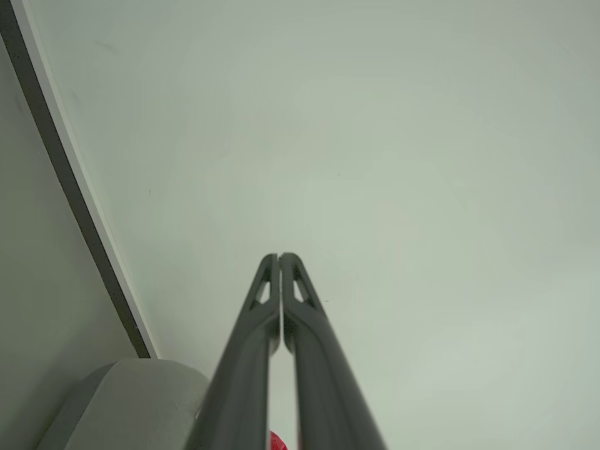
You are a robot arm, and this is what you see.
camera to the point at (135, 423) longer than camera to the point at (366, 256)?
No

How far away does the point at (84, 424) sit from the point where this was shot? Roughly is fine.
0.53 m

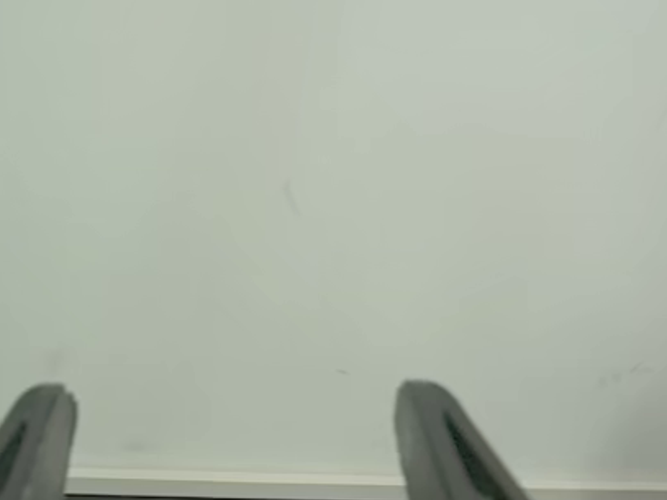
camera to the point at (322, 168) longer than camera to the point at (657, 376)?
No

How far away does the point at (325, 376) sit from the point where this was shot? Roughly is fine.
0.79 m

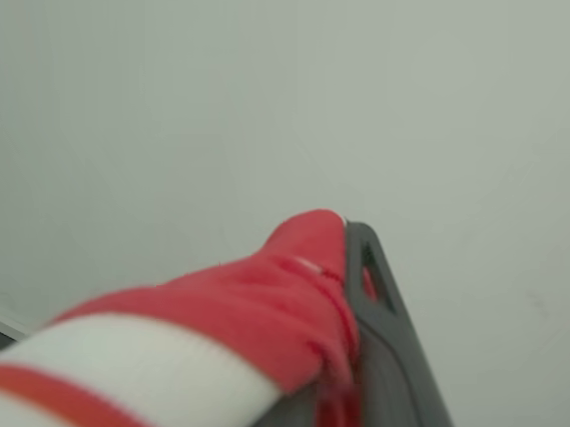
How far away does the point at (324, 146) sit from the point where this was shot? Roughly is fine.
0.63 m

